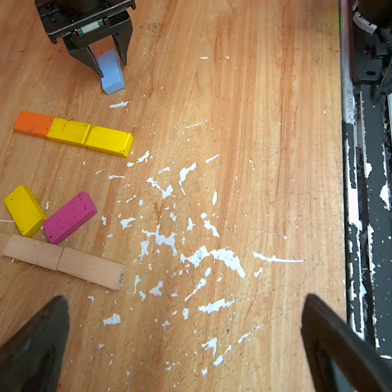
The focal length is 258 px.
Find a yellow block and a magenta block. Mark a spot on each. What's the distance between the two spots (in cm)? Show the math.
Yellow block: pixel (25, 210), depth ≈ 32.5 cm
Magenta block: pixel (69, 216), depth ≈ 31.1 cm
Difference across the image ≈ 6.3 cm
Depth difference = 32.5 - 31.1 = 1.4 cm
Straight-line distance = sqrt(difference across the image^2 + depth difference^2) = sqrt(6.3^2 + 1.4^2) = 6.5 cm
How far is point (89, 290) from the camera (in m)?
0.291
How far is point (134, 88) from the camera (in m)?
0.379
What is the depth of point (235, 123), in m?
0.333
